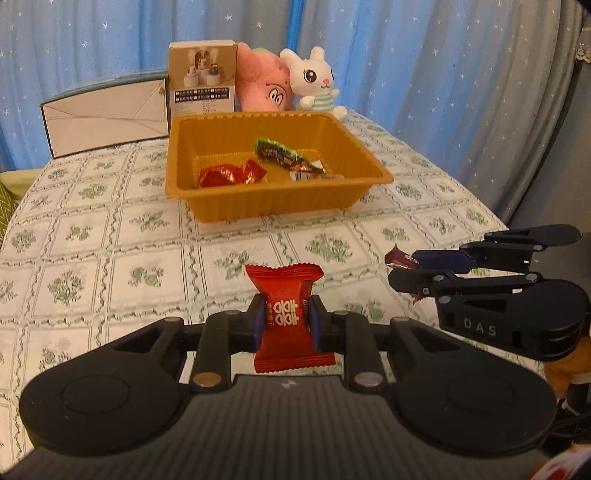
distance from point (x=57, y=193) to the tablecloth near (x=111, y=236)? 175 millimetres.
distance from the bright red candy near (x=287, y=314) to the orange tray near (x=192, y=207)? 198 millimetres.
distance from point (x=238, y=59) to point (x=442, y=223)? 482 millimetres.
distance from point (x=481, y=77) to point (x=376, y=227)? 946 millimetres.
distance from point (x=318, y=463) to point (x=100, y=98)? 578 millimetres.
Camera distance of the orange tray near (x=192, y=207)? 291 millimetres.
